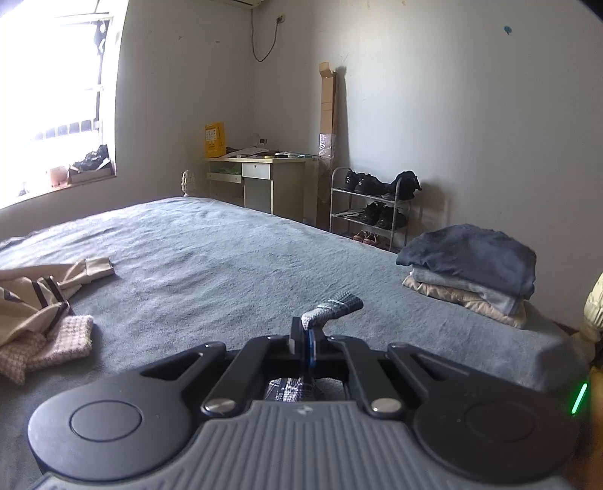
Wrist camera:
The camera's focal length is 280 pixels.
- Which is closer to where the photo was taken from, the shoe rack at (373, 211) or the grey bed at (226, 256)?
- the grey bed
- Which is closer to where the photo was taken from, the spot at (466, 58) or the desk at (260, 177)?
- the spot at (466, 58)
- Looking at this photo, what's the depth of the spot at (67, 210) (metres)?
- 1.451 m
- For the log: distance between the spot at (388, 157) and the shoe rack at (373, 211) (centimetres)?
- 36.3 cm
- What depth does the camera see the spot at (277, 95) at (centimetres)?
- 198.4 cm
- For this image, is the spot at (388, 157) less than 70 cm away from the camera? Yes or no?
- no
